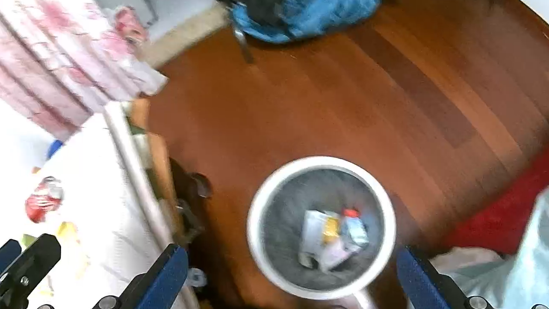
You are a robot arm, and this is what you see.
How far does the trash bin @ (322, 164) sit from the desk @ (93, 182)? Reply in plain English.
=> Best guess: 414 mm.
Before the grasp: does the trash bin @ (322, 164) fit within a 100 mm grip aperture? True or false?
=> false
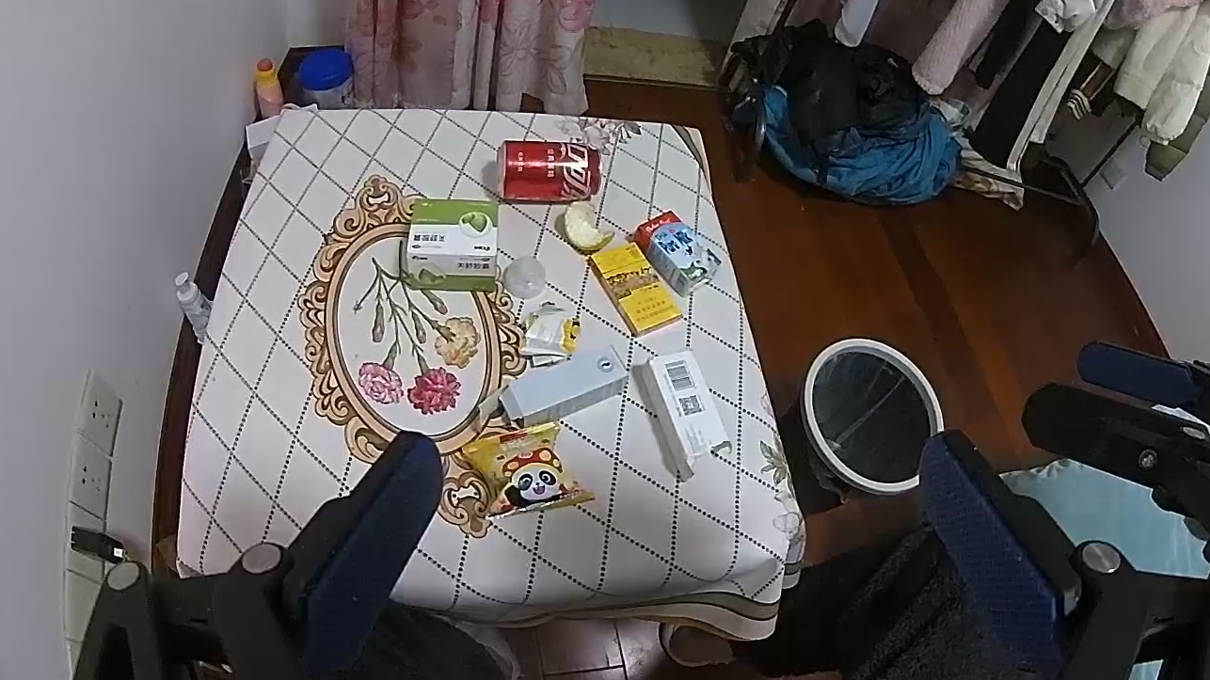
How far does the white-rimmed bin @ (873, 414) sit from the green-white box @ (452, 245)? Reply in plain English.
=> Best guess: 730 mm.
